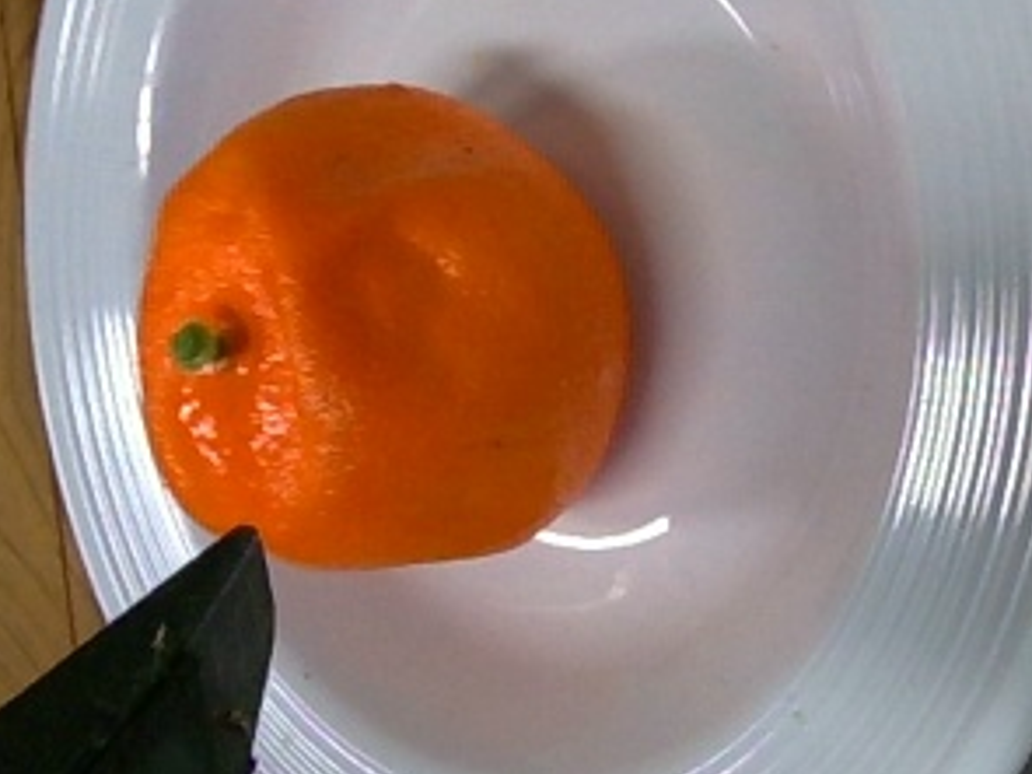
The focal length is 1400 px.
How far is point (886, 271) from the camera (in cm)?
17.8
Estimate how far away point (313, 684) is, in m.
0.234
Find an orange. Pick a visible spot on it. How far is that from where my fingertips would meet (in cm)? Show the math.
Where the fingertips would meet: pixel (807, 565), depth ~ 10.0 cm
Orange: pixel (383, 313), depth ~ 18.0 cm
Ahead = object depth - fingertip depth = 18.0 - 10.0 = 8.0 cm
Right of the fingertips ~ -4.8 cm
Down from the fingertips ~ -1.5 cm
Straight-line distance = sqrt(ahead**2 + right**2 + down**2) = sqrt(8.0**2 + (-4.8)**2 + (-1.5)**2) = 9.4 cm
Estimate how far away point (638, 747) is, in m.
0.197
